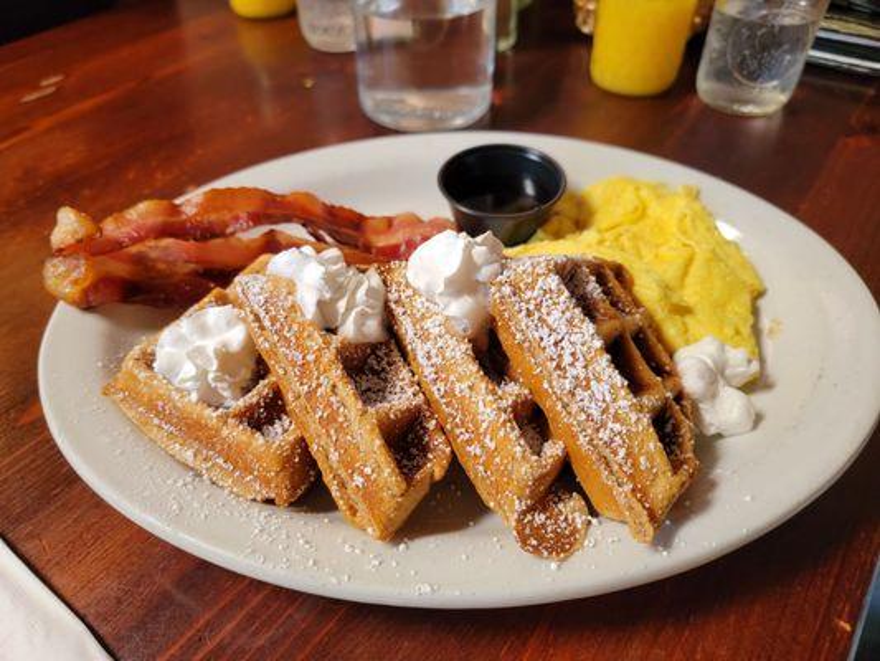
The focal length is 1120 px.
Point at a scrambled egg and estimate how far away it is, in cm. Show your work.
Pixel: (661, 256)
Edges: (565, 197), (753, 319)
Size in pixels = √((753 − 565)² + (319 − 197)²) = 224 px
Physical size ≈ 10.5 cm
Distance = focal length × physical size / size in pixels = 1120 × 10.5 / 224 = 52.5 cm
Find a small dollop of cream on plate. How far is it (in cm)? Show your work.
Pixel: (719, 385)
Edges: (702, 339), (737, 433)
Size in pixels = √((737 − 702)² + (433 − 339)²) = 100 px
Physical size ≈ 4.0 cm
Distance = focal length × physical size / size in pixels = 1120 × 4.0 / 100 = 44.8 cm
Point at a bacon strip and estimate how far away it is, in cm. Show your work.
Pixel: (208, 245)
Edges: (47, 261), (449, 222)
Size in pixels = √((449 − 47)² + (261 − 222)²) = 404 px
Physical size ≈ 18.3 cm
Distance = focal length × physical size / size in pixels = 1120 × 18.3 / 404 = 50.7 cm
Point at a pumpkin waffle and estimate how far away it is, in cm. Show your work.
Pixel: (487, 422)
Edges: (385, 266), (573, 551)
Size in pixels = √((573 − 385)² + (551 − 266)²) = 341 px
Physical size ≈ 12.4 cm
Distance = focal length × physical size / size in pixels = 1120 × 12.4 / 341 = 40.7 cm
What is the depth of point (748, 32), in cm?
65.1
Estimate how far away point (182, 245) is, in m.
0.50
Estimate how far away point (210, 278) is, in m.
0.51
